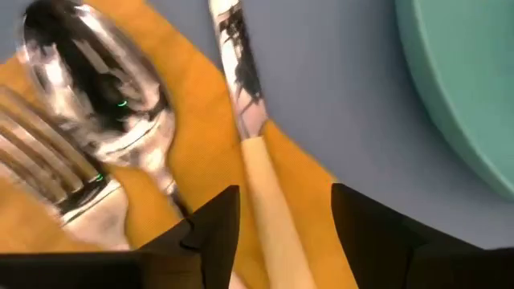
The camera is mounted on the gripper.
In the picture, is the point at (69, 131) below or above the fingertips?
above

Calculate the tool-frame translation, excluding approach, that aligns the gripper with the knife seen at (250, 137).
left: 0.014 meters, up: 0.021 meters

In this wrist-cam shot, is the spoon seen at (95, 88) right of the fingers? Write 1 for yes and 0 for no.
0

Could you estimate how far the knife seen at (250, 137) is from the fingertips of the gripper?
0.027 meters

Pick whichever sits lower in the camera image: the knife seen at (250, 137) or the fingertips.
the fingertips

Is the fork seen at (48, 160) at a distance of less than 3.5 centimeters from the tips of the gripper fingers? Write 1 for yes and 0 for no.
0

